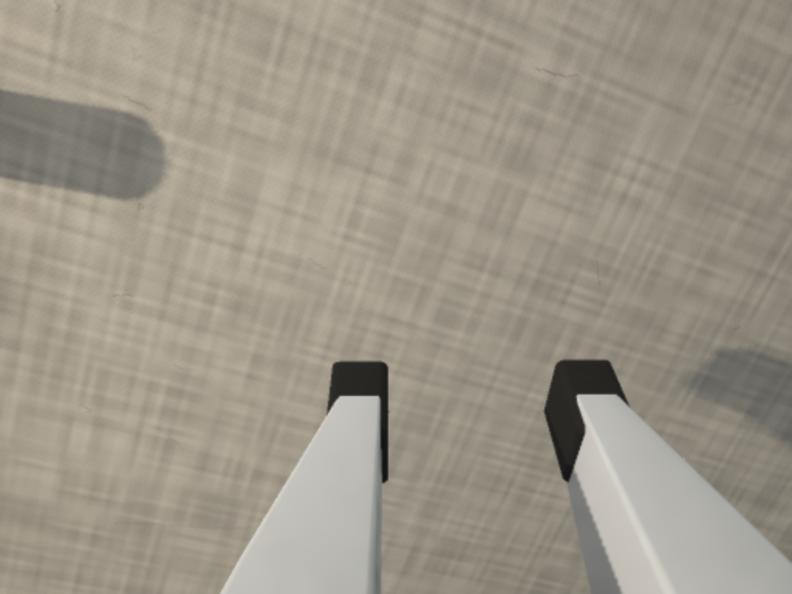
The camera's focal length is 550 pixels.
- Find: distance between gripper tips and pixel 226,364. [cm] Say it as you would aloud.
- Eight centimetres.
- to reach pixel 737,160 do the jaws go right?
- Yes.
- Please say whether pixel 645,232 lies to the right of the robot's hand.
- Yes.
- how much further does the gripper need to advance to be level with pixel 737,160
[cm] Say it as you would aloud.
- Seven centimetres.
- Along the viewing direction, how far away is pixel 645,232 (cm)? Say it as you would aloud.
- Fifteen centimetres.
